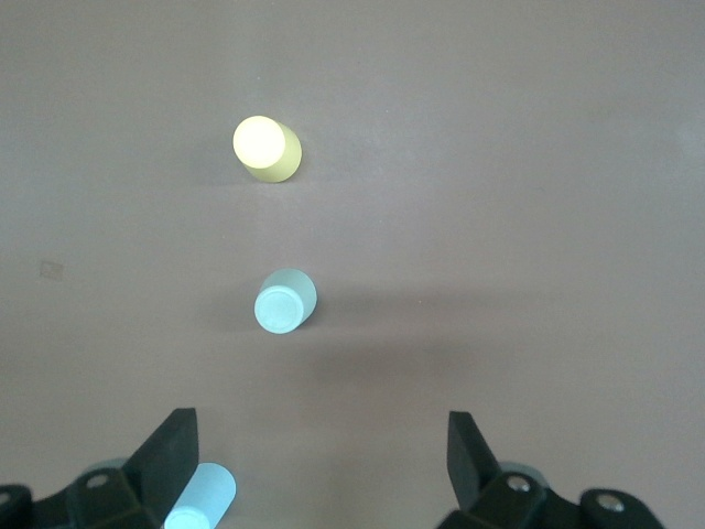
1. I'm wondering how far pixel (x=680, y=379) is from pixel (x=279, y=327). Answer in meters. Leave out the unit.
0.548
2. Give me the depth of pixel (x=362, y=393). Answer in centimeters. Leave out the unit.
58.3
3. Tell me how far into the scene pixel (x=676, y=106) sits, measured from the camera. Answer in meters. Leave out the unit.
0.536
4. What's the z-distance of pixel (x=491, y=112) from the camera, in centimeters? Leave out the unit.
53.8
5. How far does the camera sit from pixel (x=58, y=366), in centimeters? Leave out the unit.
58.0
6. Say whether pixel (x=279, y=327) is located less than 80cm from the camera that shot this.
yes
